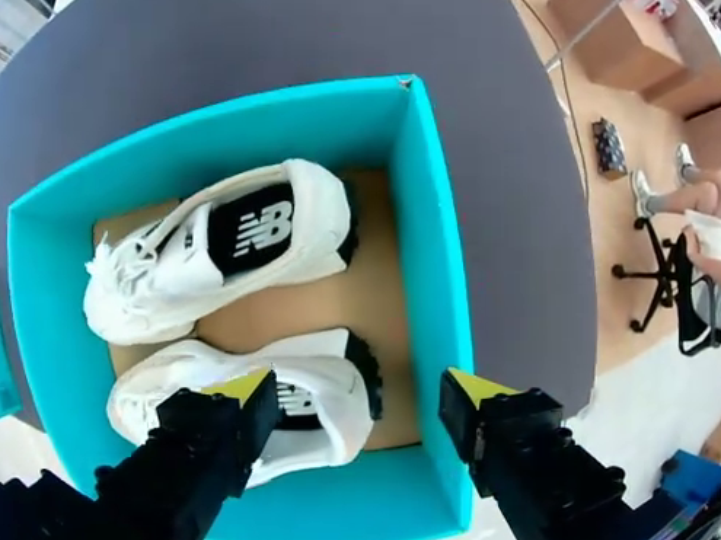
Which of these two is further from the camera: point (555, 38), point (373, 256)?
point (555, 38)
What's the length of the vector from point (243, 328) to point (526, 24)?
179.2 centimeters
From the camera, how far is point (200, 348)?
25.5 centimeters
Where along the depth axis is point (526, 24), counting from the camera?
102.5 centimeters
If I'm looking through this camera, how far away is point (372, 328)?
28.1 centimeters
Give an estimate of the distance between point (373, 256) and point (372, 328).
6.6 centimeters
